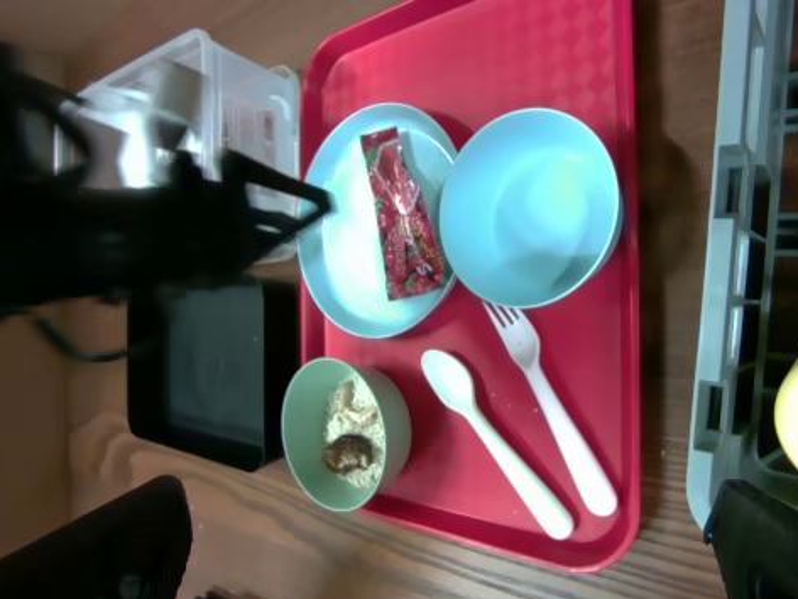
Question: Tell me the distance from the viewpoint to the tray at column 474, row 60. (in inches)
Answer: Roughly 15.9 in

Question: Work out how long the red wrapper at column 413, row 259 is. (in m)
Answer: Roughly 0.132 m

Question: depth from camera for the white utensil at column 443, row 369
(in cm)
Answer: Roughly 40.5 cm

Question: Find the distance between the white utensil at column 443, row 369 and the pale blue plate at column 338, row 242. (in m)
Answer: Roughly 0.159 m

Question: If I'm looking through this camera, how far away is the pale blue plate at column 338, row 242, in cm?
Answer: Roughly 48.3 cm

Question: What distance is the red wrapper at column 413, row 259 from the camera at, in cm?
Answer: Roughly 42.4 cm

